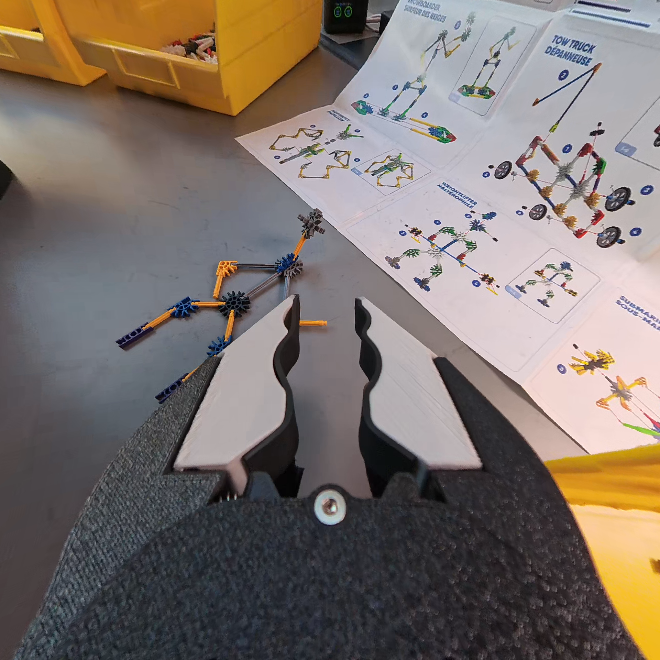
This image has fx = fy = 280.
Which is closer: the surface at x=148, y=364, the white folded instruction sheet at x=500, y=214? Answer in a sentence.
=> The surface at x=148, y=364 sits closer.
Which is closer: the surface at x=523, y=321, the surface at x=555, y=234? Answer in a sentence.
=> The surface at x=523, y=321 sits closer.
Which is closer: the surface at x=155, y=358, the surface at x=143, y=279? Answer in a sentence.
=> The surface at x=155, y=358 sits closer.
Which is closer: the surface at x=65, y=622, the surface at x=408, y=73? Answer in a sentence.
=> The surface at x=65, y=622 sits closer.
